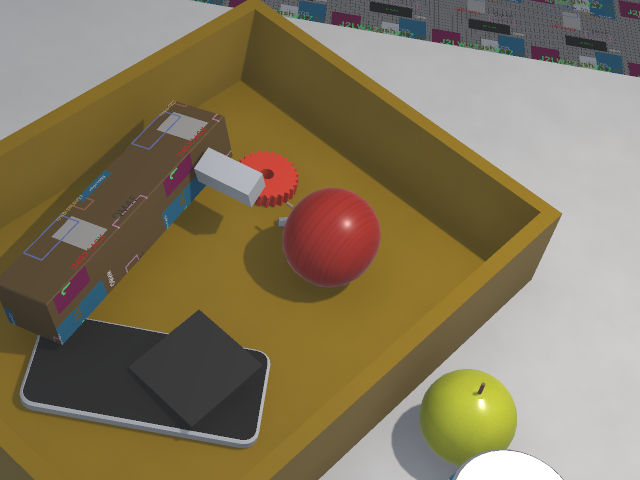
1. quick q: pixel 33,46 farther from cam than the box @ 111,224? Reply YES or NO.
YES
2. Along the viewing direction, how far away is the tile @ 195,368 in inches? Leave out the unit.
31.3
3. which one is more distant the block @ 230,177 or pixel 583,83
pixel 583,83
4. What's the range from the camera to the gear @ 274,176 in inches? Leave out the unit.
36.5
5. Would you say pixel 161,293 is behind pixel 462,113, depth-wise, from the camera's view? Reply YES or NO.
NO
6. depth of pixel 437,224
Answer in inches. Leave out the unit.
36.9
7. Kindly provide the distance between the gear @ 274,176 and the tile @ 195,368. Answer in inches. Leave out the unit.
7.6
